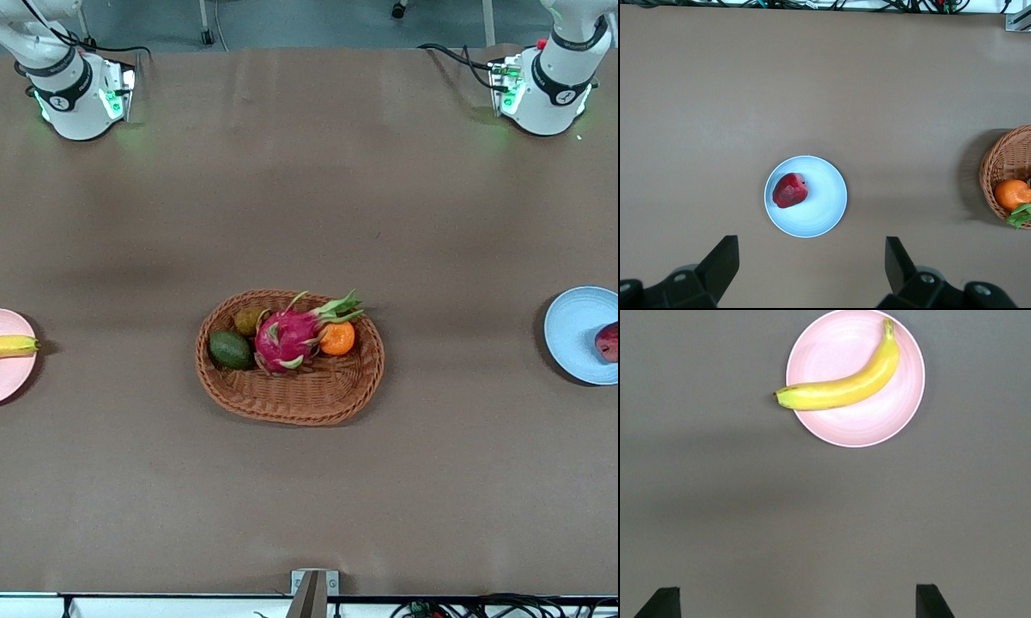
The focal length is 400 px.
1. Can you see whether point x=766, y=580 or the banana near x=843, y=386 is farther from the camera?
point x=766, y=580
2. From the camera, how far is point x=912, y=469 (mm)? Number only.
622
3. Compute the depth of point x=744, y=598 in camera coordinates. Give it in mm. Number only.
678
